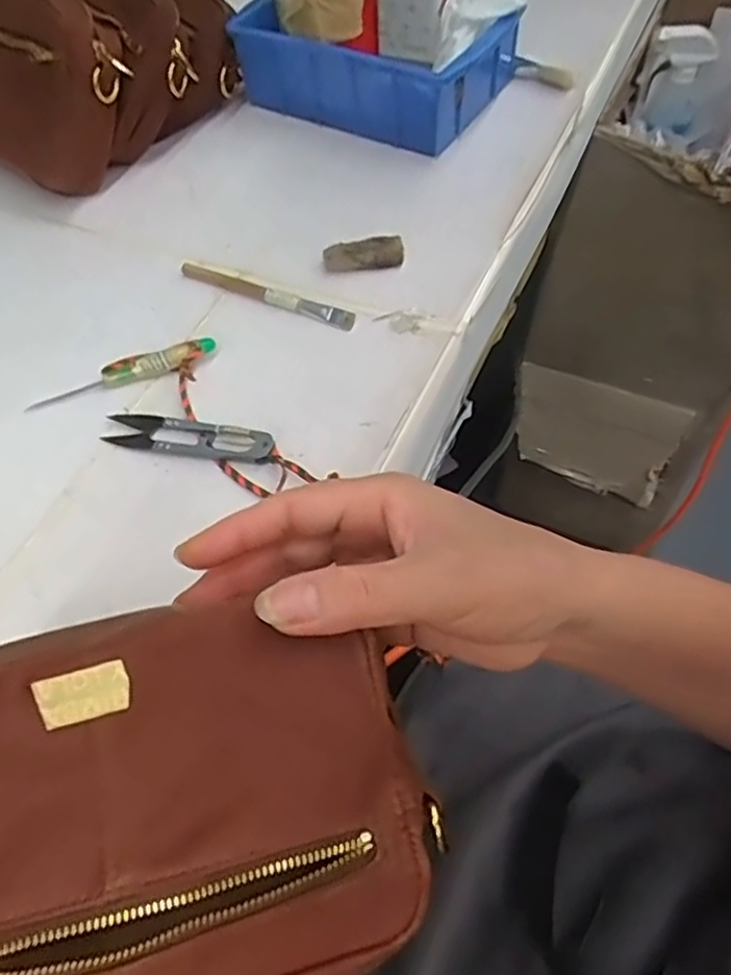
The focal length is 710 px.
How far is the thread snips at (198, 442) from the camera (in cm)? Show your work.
Endpoints: (108, 419), (275, 443)
True span ≈ 9.5 cm
Span in the image = √((275 - 108)² + (443 - 419)²) = 169 px
Distance = focal length × true span / span in the image = 710 × 9.5 / 169 = 39.9 cm
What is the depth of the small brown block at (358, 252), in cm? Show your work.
Endpoints: (322, 258), (404, 250)
True span ≈ 5.5 cm
Span in the image = √((404 - 322)² + (258 - 250)²) = 82 px
Distance = focal length × true span / span in the image = 710 × 5.5 / 82 = 47.6 cm
